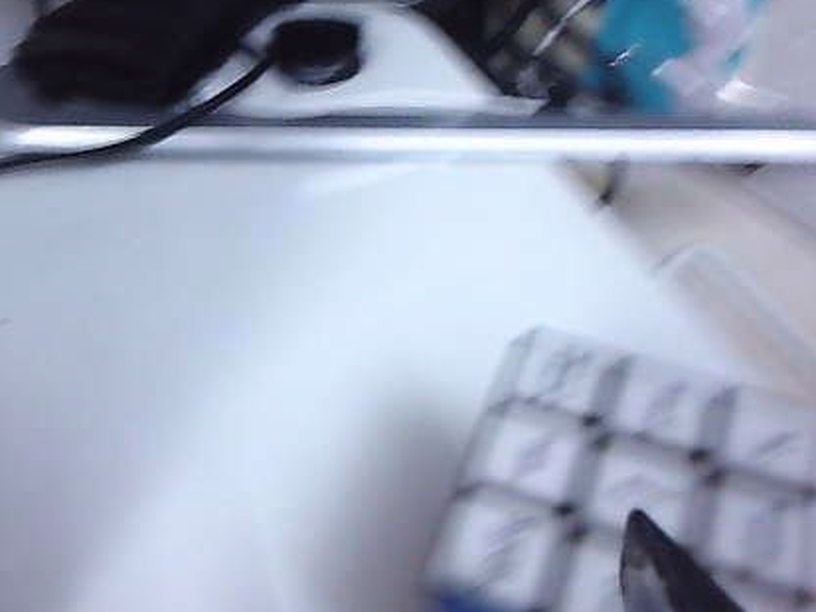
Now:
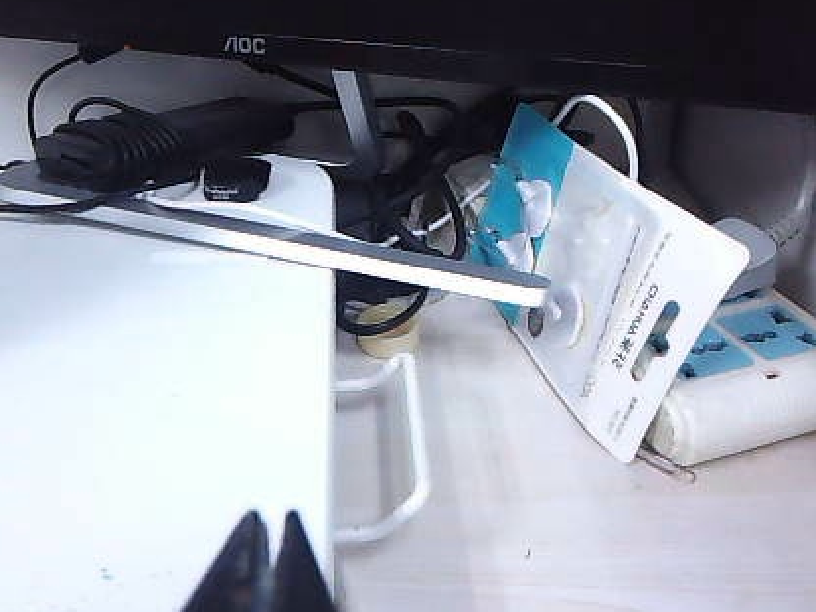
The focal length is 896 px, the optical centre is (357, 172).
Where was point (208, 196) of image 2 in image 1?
[307, 85]
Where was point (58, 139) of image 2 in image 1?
[59, 43]
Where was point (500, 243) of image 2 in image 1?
[662, 69]
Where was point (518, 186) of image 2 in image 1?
out of view
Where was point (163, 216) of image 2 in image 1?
[272, 130]
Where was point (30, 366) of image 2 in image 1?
[279, 410]
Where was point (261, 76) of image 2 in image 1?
out of view
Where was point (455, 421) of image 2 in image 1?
[721, 301]
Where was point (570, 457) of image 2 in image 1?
out of view
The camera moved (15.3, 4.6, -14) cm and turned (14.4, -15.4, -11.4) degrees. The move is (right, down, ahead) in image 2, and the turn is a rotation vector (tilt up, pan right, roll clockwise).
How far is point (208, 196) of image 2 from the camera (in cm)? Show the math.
In image 1: (307, 85)
Lens distortion: small
Corrected for the turn = (307, 85) rotated by (-14.4, 15.4, 11.4) degrees = (547, 328)
Disparity in x = 547 - 208 = 339 px
Pixels from centre = 547 - 357 = 190 px
Depth = (focal length · move right - pixels from centre · move ahead) / disparity = (896 · 15.3 - 190 · (-14)) / 339 = (13708.8 - (-2660)) / 339 = 16368.8 / 339 = 48.3 cm
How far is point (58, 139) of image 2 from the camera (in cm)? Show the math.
In image 1: (59, 43)
Lens distortion: small
Corrected for the turn = (59, 43) rotated by (-14.4, 15.4, 11.4) degrees = (319, 240)
Disparity in x = 319 - 58 = 261 px
Pixels from centre = 319 - 357 = -38 px
Depth = (focal length · move right - pixels from centre · move ahead) / disparity = (896 · 15.3 - (-38) · (-14)) / 261 = (13708.8 - 532) / 261 = 13176.8 / 261 = 50.5 cm
